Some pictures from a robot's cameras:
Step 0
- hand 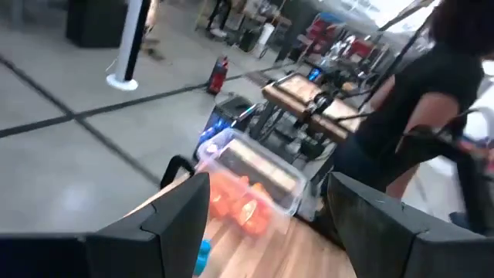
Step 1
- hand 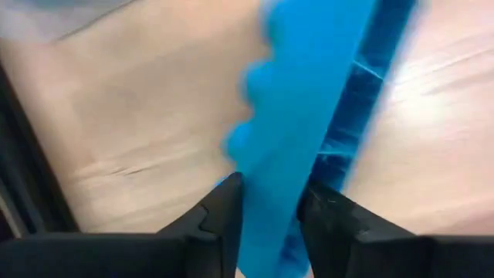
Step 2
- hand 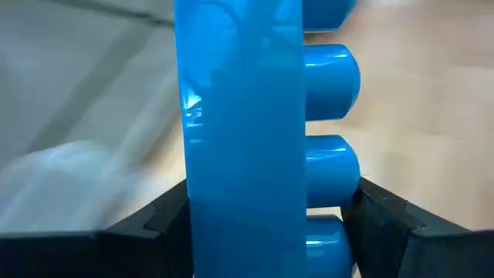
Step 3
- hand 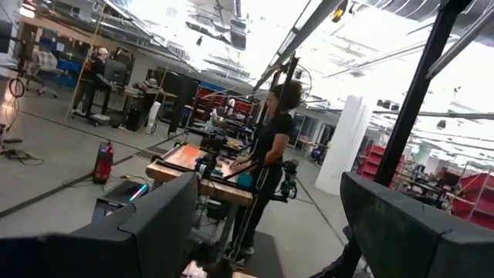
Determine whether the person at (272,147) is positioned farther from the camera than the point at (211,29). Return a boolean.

False

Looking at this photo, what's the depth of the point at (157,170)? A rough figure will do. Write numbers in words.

One hundred seventy-three centimetres.

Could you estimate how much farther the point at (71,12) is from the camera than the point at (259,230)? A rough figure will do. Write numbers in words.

One hundred sixty-one centimetres.

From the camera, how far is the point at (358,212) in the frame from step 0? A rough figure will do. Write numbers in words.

Eight centimetres.

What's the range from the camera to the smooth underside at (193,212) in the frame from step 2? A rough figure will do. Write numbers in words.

Seven centimetres.

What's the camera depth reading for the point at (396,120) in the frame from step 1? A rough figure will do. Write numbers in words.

Thirteen centimetres.

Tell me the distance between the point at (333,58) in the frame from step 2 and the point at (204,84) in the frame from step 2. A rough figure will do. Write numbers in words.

Four centimetres.

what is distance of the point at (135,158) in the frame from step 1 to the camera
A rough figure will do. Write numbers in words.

Sixteen centimetres.

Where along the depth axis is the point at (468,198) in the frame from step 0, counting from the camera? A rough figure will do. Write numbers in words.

Forty-five centimetres.

